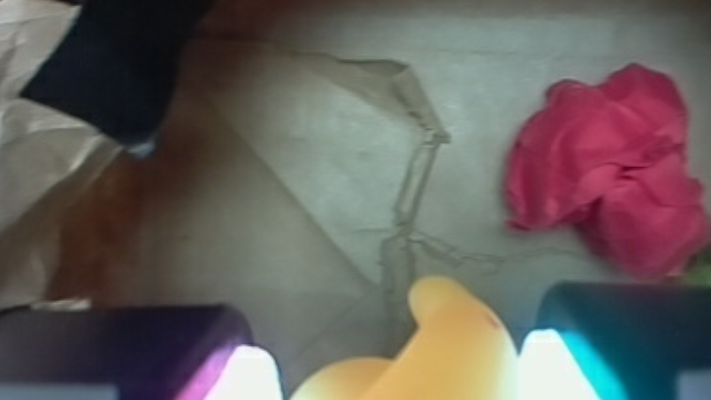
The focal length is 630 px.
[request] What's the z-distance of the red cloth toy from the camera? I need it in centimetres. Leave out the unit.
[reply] 14.9
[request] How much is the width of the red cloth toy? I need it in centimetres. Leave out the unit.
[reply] 4.6
